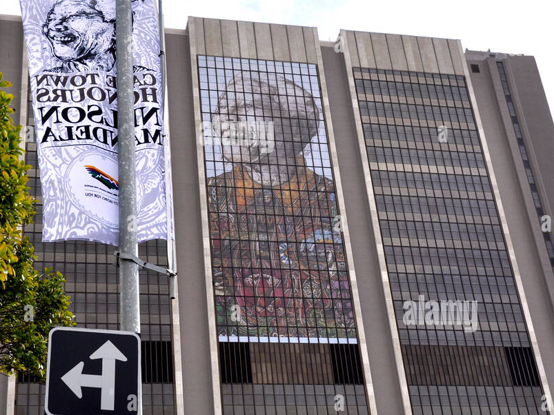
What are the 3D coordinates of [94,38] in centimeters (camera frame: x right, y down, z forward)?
(-277, -255, 1114)

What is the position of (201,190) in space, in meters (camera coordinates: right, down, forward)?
(-6.66, -1.50, 66.38)

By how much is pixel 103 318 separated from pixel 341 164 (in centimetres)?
2706

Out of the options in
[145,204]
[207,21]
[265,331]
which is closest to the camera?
[145,204]

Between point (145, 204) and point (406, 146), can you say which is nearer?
point (145, 204)

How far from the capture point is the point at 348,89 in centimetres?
7634

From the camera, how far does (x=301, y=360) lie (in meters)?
63.1

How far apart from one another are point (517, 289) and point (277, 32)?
34.2m

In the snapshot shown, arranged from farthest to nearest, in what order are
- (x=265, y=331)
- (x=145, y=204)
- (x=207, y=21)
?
(x=207, y=21)
(x=265, y=331)
(x=145, y=204)

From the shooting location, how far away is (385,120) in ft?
248

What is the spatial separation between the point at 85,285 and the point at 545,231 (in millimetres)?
46533

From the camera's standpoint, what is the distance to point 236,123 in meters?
70.1

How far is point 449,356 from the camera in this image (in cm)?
6649

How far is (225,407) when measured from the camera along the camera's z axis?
60018 millimetres

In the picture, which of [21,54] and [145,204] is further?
[21,54]

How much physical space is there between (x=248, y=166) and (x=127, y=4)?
5833 centimetres

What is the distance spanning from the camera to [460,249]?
236 feet

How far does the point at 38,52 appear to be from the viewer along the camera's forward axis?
11439mm

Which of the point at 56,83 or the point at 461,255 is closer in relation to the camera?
the point at 56,83

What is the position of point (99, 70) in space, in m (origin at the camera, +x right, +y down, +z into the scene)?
(-2.61, -2.01, 10.86)

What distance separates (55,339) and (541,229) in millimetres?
76954

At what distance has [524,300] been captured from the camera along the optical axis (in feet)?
234

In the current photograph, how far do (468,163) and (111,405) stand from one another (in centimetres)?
7323
